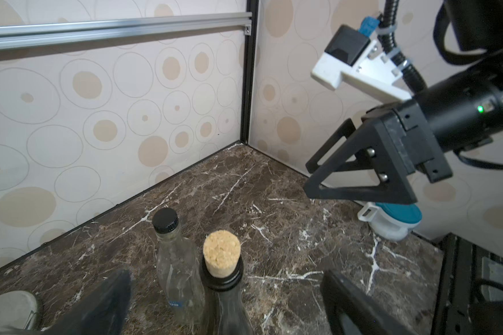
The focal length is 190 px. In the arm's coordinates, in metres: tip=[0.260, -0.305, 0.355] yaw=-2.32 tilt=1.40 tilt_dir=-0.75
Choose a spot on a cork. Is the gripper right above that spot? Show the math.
Cork: at (221, 245)
Where the gripper would land: below the picture
Error right in the picture ~ -0.003 m
Error up in the picture ~ 0.019 m
Picture right, in the arm's axes = (cos(yaw), sin(yaw)) = (cos(-2.32), sin(-2.32)) = (-0.681, -0.732)
Picture up, in the arm's axes = (-sin(yaw), cos(yaw)) = (0.732, -0.681)
Move = error right * picture right + error up * picture up = -0.003 * (-0.681, -0.732) + 0.019 * (0.732, -0.681) = (0.016, -0.011) m
Target = tip + move = (0.260, -0.305) + (0.016, -0.011) = (0.276, -0.316) m
Length of the move = sqrt(0.016**2 + (-0.011)**2) = 0.019 m
Lined up (within 0.02 m)? 0.019 < 0.02, so yes
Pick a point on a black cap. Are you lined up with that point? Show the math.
Black cap: at (165, 217)
Where the gripper would land: below the picture
Error right in the picture ~ -0.071 m
Error up in the picture ~ 0.104 m
Picture right, in the arm's axes = (cos(yaw), sin(yaw)) = (cos(-2.32), sin(-2.32)) = (-0.681, -0.732)
Picture up, in the arm's axes = (-sin(yaw), cos(yaw)) = (0.732, -0.681)
Move = error right * picture right + error up * picture up = -0.071 * (-0.681, -0.732) + 0.104 * (0.732, -0.681) = (0.124, -0.019) m
Target = tip + move = (0.260, -0.305) + (0.124, -0.019) = (0.384, -0.324) m
Length of the move = sqrt(0.124**2 + (-0.019)**2) = 0.125 m
Lined up (within 0.02 m)? 0.125 >= 0.02, so no
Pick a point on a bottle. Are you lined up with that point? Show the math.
Bottle: at (177, 255)
Where the gripper would land: below the picture
Error right in the picture ~ -0.064 m
Error up in the picture ~ 0.092 m
Picture right, in the arm's axes = (cos(yaw), sin(yaw)) = (cos(-2.32), sin(-2.32)) = (-0.681, -0.732)
Picture up, in the arm's axes = (-sin(yaw), cos(yaw)) = (0.732, -0.681)
Move = error right * picture right + error up * picture up = -0.064 * (-0.681, -0.732) + 0.092 * (0.732, -0.681) = (0.111, -0.016) m
Target = tip + move = (0.260, -0.305) + (0.111, -0.016) = (0.371, -0.321) m
Length of the move = sqrt(0.111**2 + (-0.016)**2) = 0.112 m
Lined up (within 0.02 m)? 0.112 >= 0.02, so no
